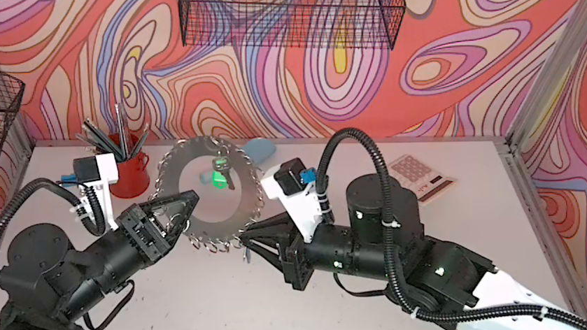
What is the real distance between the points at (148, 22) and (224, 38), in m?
0.160
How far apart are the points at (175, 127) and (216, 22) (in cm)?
29.5
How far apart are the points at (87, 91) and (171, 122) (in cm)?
20.3
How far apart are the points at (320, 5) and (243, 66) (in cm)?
21.2
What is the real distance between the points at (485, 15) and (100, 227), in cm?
90.1
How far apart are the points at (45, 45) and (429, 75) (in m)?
0.843
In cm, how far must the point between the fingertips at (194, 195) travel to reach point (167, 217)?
4.4
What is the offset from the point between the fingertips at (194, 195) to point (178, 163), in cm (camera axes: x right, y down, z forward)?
-2.2, -4.0, 1.2
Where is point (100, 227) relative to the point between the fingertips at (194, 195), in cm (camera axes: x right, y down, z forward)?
-9.2, 3.4, -8.2
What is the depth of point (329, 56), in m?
1.124
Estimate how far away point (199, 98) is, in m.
1.191
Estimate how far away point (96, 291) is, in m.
0.553
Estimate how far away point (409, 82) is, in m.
1.172
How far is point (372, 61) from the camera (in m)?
1.130
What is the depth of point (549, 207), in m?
1.168
